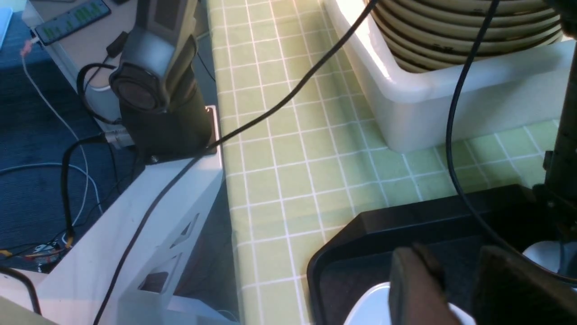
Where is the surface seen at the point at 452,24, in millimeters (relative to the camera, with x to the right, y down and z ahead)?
(145, -135, 380)

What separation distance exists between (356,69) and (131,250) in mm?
368

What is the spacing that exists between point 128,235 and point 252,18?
394 mm

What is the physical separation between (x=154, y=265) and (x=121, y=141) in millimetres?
162

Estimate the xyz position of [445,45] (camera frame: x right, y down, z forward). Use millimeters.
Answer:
(144, -121, 398)

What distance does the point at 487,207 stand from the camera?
0.416m

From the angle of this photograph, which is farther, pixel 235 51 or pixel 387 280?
pixel 235 51

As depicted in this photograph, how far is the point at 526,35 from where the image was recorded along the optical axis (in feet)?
1.228

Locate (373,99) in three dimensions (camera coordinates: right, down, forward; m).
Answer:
(0.093, -0.085, 0.492)

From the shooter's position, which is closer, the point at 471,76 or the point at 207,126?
the point at 471,76

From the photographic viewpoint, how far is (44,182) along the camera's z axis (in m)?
1.488

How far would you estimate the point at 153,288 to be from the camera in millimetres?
561

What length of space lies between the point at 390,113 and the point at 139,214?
1.089ft

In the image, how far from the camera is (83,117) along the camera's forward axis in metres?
1.622

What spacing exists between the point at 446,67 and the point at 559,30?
107 millimetres

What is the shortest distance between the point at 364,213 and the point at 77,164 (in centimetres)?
136.6

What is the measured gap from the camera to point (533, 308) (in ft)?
0.266

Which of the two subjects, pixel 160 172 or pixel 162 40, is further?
pixel 160 172

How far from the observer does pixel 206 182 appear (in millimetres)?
526

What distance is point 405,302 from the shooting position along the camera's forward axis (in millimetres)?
87

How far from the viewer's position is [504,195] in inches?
16.63
